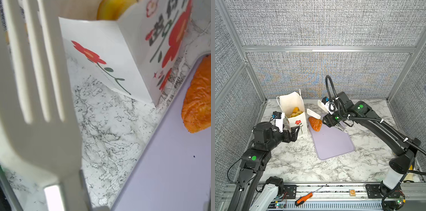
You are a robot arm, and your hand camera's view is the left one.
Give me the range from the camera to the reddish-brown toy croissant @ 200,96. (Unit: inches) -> 12.1 in
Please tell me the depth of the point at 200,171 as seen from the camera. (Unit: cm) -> 32.0 cm
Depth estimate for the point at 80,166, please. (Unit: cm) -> 7.8 cm
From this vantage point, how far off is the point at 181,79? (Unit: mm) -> 370 mm
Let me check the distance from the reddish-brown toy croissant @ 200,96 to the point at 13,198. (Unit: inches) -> 16.5 in
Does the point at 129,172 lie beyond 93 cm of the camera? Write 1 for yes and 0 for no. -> 0
